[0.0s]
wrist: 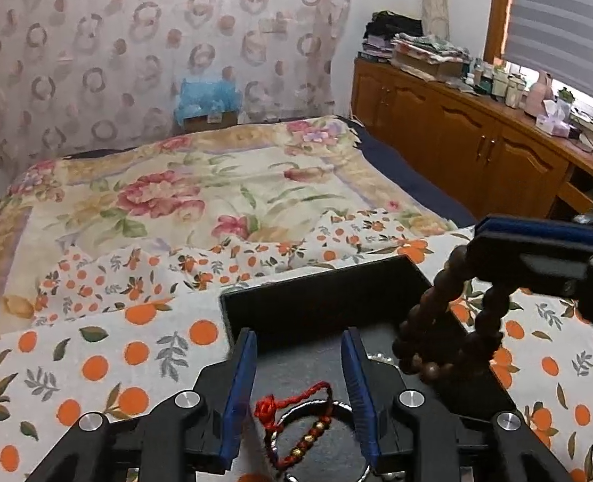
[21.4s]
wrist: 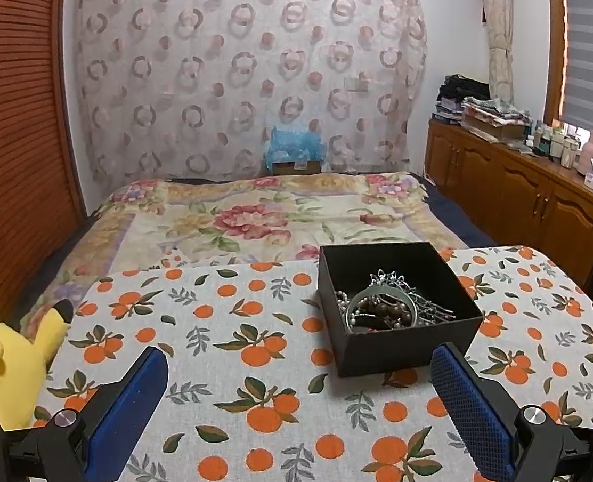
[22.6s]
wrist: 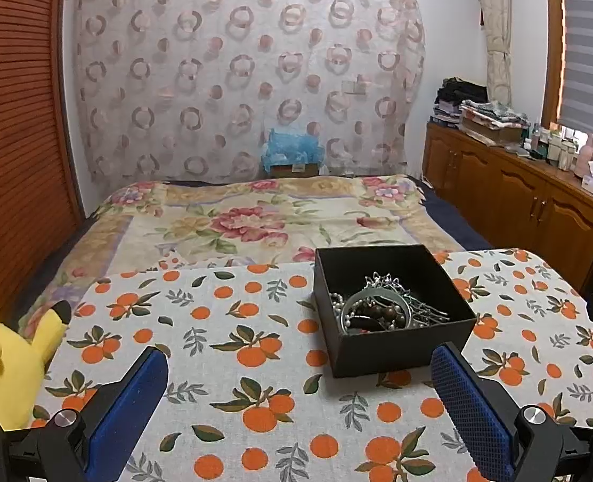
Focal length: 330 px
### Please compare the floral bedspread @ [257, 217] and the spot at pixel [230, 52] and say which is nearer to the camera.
The floral bedspread @ [257, 217]

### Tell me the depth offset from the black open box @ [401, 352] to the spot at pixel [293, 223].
909 mm

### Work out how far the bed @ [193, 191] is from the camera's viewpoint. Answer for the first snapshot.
923 mm

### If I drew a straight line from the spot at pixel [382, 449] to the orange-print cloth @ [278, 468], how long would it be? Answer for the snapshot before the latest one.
78 mm

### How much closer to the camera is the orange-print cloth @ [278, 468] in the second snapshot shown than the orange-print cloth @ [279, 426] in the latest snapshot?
35 mm

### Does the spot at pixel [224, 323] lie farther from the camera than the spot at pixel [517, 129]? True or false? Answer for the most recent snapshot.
False

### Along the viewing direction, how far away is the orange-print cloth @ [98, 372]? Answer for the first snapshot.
189 mm

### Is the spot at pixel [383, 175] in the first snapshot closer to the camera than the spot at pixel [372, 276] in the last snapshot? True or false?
False

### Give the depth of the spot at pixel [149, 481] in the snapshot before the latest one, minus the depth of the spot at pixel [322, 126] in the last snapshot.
-1904 mm

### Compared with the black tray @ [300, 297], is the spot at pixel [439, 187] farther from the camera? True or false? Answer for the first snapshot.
True

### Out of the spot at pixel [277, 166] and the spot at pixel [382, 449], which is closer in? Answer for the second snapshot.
The spot at pixel [382, 449]

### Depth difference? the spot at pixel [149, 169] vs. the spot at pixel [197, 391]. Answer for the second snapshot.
1757 mm

